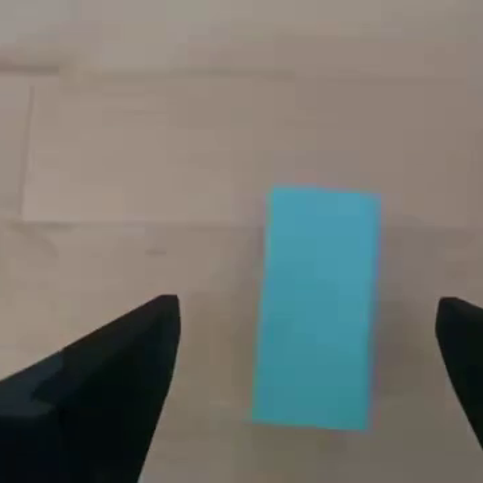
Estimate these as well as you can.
Input: How far does the teal block sit from the gripper fingertips?
Output: About 0.5 inches.
